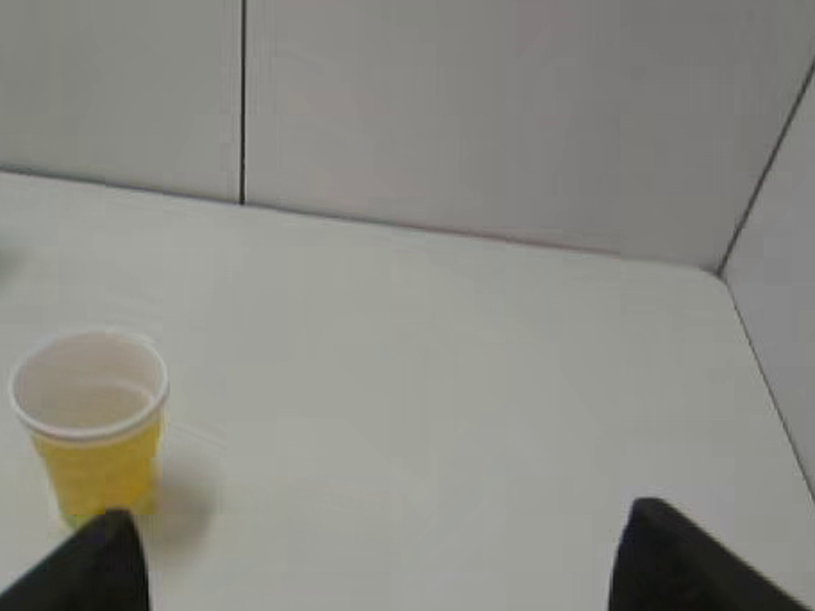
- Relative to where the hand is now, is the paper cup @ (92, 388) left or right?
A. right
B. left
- B. left
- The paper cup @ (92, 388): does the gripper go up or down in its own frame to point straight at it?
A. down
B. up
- A. down
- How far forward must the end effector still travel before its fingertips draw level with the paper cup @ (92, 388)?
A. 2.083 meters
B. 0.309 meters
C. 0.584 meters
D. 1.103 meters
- B. 0.309 meters
